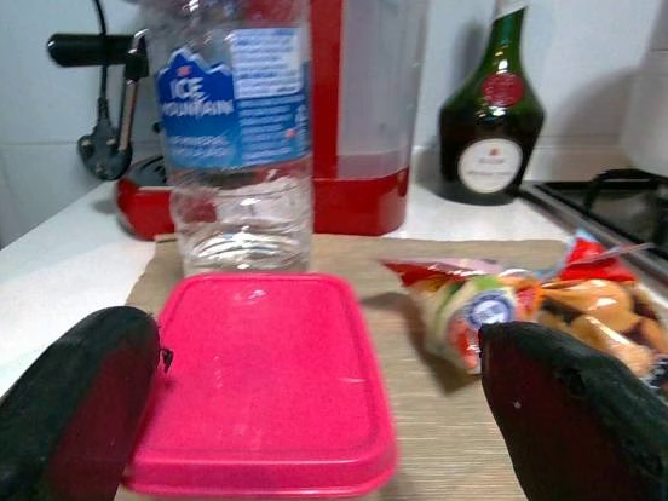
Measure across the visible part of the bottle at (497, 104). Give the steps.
True span ≈ 8.3 cm
Endpoints: (459, 89), (543, 122)
Span in pixels = √((543 − 459)² + (122 − 89)²) = 90 px
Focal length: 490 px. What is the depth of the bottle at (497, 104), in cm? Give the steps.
Depth = focal length × true span / span in pixels = 490 × 8.3 / 90 = 45.2 cm
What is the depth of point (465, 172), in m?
0.477
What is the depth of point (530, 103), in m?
0.451
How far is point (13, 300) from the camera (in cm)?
30.7
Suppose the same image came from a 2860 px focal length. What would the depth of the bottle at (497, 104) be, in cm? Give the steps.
Depth = focal length × true span / span in pixels = 2860 × 8.3 / 90 = 263.8 cm
